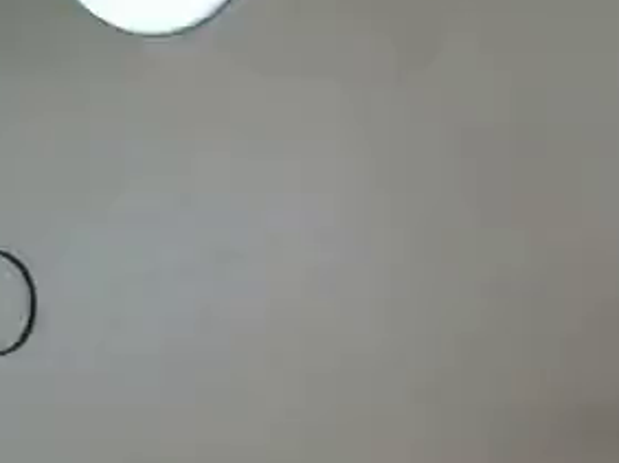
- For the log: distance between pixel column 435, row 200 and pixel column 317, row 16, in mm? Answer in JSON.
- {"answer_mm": 154}
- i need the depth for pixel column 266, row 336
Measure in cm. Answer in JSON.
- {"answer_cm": 63.1}
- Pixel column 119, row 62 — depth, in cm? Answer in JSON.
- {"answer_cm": 65.5}
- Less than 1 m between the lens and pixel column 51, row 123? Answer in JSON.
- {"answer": true}
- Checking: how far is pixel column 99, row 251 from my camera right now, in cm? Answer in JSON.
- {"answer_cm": 65.4}
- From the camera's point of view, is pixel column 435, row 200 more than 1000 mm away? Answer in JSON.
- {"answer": false}
